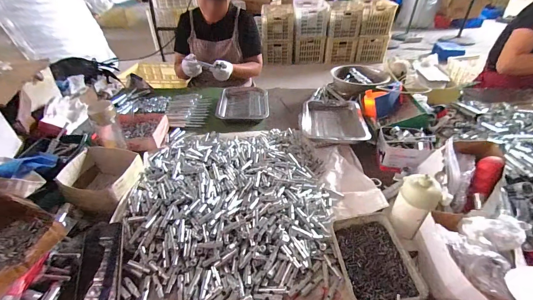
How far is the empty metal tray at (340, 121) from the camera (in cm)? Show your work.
Endpoints: (299, 121), (366, 123)
Real size ~ 21.0 cm
Size in pixels = sqrt((366 - 299)**2 + (123 - 121)**2) = 67 px
Focal length ~ 270 px
Depth = focal length * real size / size in pixels = 270 * 21.0 / 67 = 84.6 cm
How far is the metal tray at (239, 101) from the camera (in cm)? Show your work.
Endpoints: (215, 108), (269, 108)
Real size ~ 20.8 cm
Size in pixels = 269 - 215 = 54 px
Depth = focal length * real size / size in pixels = 270 * 20.8 / 54 = 104.0 cm
